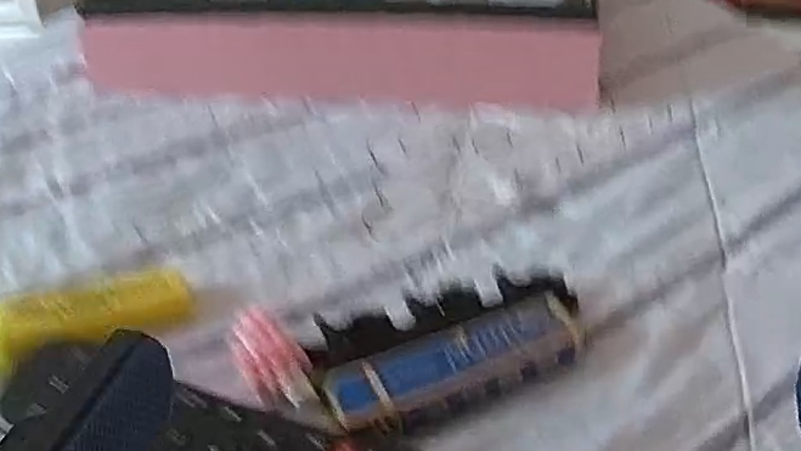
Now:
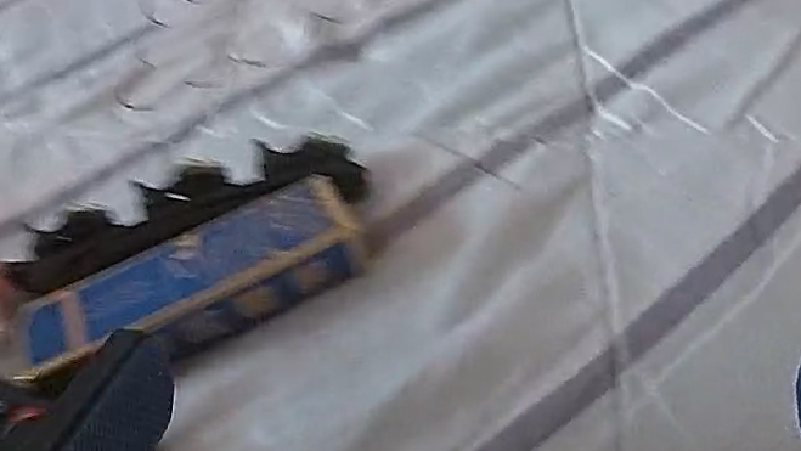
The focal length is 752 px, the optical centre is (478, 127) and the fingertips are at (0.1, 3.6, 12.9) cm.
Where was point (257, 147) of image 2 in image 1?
[497, 277]
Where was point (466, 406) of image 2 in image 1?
[654, 447]
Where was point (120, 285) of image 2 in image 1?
[407, 362]
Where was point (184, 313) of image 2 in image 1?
[460, 380]
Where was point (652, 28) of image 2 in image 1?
[765, 197]
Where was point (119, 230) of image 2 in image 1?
[399, 329]
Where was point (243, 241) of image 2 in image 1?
[498, 337]
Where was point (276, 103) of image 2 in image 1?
[498, 242]
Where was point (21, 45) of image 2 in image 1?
[262, 173]
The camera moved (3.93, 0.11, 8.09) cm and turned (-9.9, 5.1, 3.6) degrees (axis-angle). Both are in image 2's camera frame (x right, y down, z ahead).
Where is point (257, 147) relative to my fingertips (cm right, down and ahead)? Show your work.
Same point in image 1: (497, 277)
Lens distortion: small
Corrected for the turn = (497, 277) rotated by (9.9, -5.1, -3.6) degrees = (435, 146)
Shift in x = 435 - 257 = 178 px
Pixels from centre = 435 - 478 = -43 px
Depth = (focal length * move right - pixels from centre * move ahead) / shift = (752 * 3.93 - (-43) * 8.09) / 178 = (2955.36 - (-347.87)) / 178 = 3303.23 / 178 = 18.6 cm
Right of the camera = (x - centre x) * depth / focal length = (257 - 478) * 18.6 / 752 = -5.5 cm
Down from the camera = (y - centre y) * depth / focal length = (147 - 127) * 18.6 / 752 = 0.5 cm
From the fingertips = (right, down, depth) - fingertips = (-5.5, 0.5, 18.6) - (0.1, 3.6, 12.9) = (-5.6, -3.1, 5.7) cm
Between the fingers? no
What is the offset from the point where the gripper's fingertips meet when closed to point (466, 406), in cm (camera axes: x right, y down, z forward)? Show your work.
Same point in image 1: (654, 447)
Lens distortion: too large to triangulate
Estimated depth: about 13.6 cm
Right of the camera: about -0.2 cm
Down from the camera: about 5.3 cm
From the fingertips = (right, down, depth) - fingertips = (-0.2, 5.3, 13.6) - (0.1, 3.6, 12.9) = (-0.3, 1.7, 0.7) cm
Between the fingers? maybe
